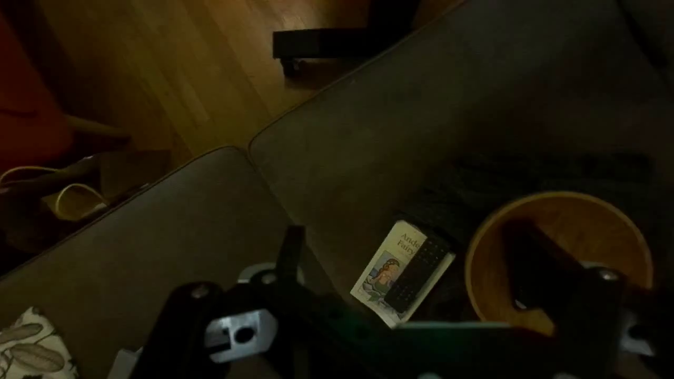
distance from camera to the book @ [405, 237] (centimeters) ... 74
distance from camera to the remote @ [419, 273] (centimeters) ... 72
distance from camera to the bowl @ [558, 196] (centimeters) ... 62
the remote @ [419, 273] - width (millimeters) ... 49
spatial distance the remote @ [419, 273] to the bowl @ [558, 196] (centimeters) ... 27
